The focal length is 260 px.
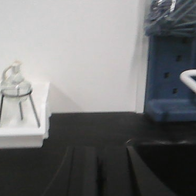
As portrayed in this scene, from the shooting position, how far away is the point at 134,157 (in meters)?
0.108

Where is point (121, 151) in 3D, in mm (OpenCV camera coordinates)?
(10, 23, 112)

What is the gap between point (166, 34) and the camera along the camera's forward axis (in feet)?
2.406

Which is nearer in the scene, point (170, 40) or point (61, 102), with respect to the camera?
point (170, 40)

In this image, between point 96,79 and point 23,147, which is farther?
point 96,79

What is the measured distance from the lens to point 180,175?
749 millimetres

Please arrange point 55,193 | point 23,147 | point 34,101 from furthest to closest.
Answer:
point 34,101
point 23,147
point 55,193

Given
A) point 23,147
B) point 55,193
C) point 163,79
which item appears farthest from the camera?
point 163,79

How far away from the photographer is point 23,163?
615 mm

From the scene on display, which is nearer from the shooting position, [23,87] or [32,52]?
[23,87]

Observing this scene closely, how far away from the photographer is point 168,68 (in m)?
0.826

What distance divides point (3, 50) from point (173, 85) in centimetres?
53.9

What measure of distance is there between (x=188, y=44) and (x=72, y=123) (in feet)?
1.417

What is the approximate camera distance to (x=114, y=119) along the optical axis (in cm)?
84.3

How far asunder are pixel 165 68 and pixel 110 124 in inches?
9.76

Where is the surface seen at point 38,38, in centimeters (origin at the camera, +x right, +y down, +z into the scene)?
(-17.5, -17.5, 77.9)

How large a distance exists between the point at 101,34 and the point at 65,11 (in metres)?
0.126

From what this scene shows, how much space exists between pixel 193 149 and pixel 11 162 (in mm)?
481

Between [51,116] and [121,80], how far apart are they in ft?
0.847

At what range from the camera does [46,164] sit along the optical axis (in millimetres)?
614

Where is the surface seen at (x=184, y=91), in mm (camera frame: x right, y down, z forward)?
(287, -21, 864)

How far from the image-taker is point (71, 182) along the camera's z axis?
90 mm

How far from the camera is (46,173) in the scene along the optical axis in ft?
1.923
